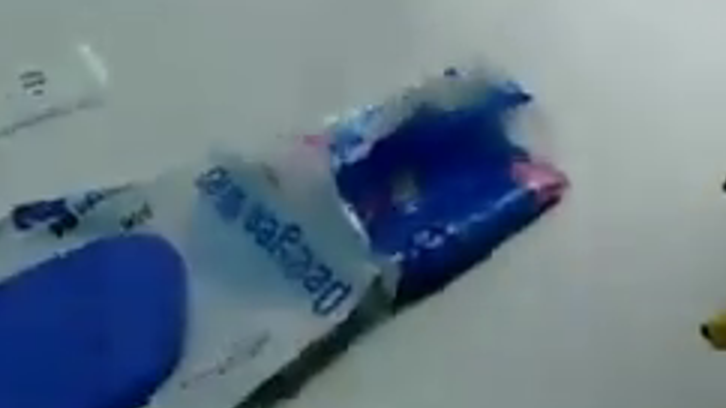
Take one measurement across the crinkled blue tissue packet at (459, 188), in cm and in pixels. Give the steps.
Actual size: about 8.0 cm
Edges: (406, 94), (494, 248)
Size in the image = sqrt((494 - 406)^2 + (248 - 94)^2) = 177 px
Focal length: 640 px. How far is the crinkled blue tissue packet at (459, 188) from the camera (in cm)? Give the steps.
Distance = focal length * actual size / size in the image = 640 * 8.0 / 177 = 28.9 cm
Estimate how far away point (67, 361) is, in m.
0.201
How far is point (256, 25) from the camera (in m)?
0.394
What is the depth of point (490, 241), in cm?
28.3
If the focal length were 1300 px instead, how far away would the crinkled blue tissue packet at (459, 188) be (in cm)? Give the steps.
Distance = focal length * actual size / size in the image = 1300 * 8.0 / 177 = 58.8 cm
